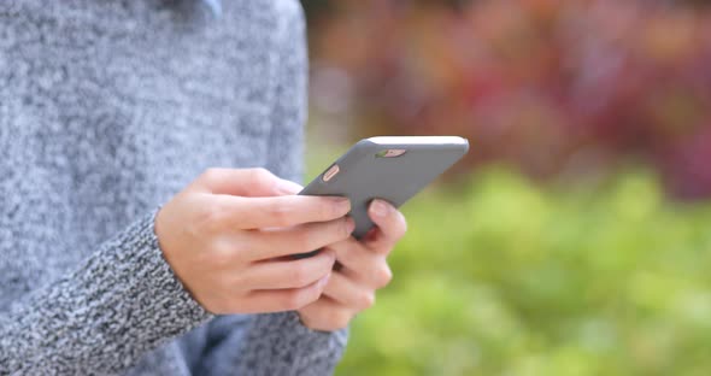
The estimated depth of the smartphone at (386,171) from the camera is 85.5 centimetres.
